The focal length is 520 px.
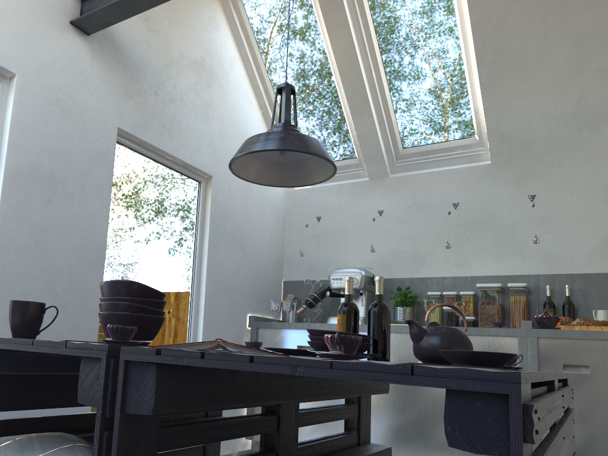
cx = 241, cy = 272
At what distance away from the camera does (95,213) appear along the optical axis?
120 inches

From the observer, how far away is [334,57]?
4026 millimetres

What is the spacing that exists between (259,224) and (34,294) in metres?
2.32

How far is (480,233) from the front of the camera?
13.1 feet

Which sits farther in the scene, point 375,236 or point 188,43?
point 375,236

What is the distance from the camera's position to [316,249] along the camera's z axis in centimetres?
474

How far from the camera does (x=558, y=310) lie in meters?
3.61

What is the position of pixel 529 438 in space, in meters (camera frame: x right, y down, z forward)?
(0.38, 0.22, 0.69)

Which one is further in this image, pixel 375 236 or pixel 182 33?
pixel 375 236

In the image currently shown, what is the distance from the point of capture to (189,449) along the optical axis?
8.30 ft

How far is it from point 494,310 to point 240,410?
2.08m

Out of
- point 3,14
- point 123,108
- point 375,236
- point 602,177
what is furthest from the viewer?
point 375,236

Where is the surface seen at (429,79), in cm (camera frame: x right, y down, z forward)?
(147, -148, 399)

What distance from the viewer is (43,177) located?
9.10 feet

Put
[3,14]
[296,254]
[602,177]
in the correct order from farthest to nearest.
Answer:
[296,254], [602,177], [3,14]

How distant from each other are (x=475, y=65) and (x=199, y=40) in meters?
2.03

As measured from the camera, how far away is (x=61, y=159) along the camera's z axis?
2.87 meters

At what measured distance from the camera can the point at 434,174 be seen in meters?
4.24

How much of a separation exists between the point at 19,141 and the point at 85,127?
0.46m

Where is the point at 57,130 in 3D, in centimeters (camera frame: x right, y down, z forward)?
(-100, -78, 286)

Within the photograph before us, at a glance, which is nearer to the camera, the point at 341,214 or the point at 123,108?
the point at 123,108

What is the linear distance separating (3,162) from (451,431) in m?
2.50

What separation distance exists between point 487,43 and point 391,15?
72 centimetres
